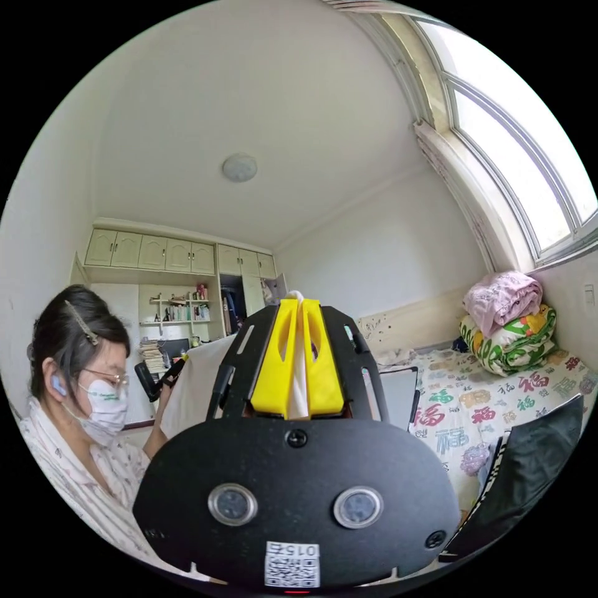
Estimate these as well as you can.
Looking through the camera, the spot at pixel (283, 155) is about 2.3 meters away.
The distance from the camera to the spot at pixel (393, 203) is 3.2 meters.
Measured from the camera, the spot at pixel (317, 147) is 2.2 meters away.
